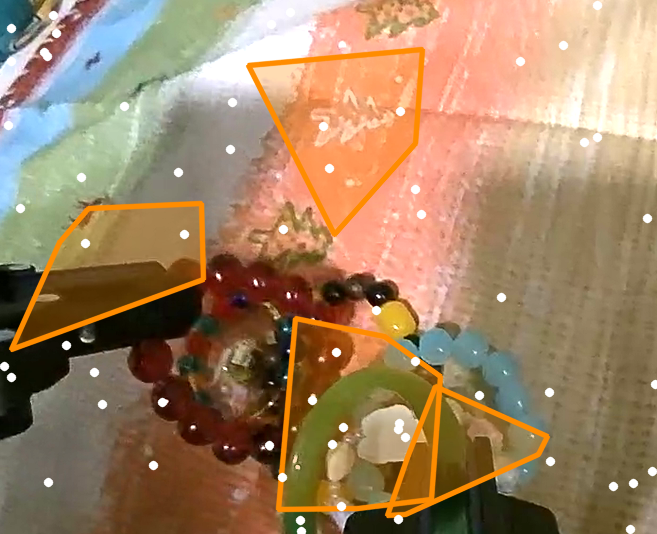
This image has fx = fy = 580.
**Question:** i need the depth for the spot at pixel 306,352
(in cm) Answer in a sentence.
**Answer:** The spot at pixel 306,352 sits about 19.9 centimeters away.

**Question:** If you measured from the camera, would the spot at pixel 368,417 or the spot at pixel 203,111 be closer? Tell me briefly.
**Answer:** the spot at pixel 368,417

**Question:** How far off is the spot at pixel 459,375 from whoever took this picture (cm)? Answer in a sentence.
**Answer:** The spot at pixel 459,375 sits about 18.3 centimeters away.

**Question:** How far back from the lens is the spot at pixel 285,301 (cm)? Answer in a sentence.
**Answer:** I'd estimate 20.0 centimeters.

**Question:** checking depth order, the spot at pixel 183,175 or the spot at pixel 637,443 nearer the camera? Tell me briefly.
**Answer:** The spot at pixel 637,443, it seems.

